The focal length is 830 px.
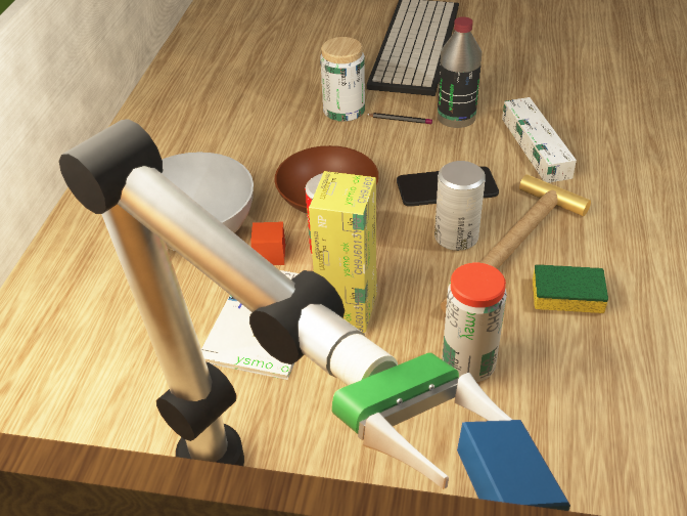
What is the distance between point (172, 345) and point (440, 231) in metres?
0.527

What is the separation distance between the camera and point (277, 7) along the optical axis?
5.950ft

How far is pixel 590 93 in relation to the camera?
152.8 centimetres

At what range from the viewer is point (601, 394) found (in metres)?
1.028

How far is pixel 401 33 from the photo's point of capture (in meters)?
1.683

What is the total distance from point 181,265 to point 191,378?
40.6 cm

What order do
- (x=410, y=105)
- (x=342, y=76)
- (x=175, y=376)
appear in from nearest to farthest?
(x=175, y=376) < (x=342, y=76) < (x=410, y=105)

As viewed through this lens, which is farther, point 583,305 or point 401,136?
point 401,136

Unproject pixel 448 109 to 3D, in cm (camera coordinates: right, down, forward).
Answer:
(18.2, -25.9, 143.9)

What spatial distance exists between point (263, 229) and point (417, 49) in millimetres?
621

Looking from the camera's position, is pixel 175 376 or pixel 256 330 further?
pixel 175 376

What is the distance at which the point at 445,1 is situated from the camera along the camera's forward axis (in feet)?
5.949

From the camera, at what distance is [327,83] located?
4.707 ft

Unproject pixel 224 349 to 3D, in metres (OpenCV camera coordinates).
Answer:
(-0.156, 0.120, 1.088)

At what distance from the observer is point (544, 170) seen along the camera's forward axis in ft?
4.367

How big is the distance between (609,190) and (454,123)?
0.297 metres

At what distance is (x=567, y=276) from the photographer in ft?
3.739
